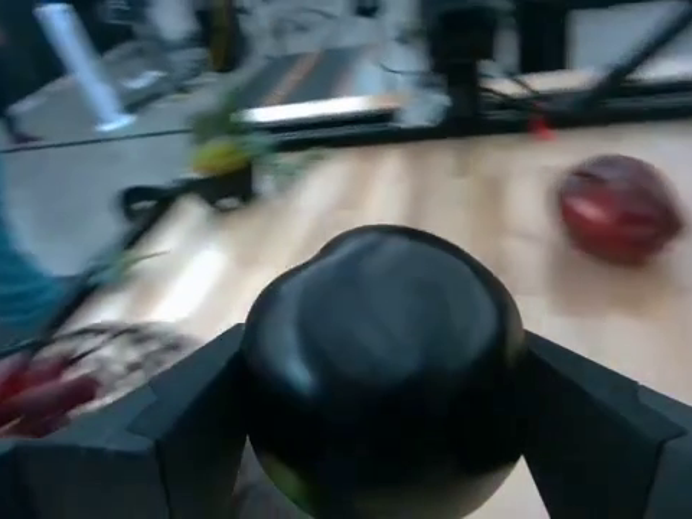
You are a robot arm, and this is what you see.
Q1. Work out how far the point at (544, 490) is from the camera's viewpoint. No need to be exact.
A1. I'd estimate 3 inches.

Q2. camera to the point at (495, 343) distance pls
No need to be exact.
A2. Close to 3 inches.

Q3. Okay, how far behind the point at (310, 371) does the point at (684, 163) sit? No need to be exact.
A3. That's about 15 inches.

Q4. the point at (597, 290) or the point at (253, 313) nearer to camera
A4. The point at (253, 313), I think.

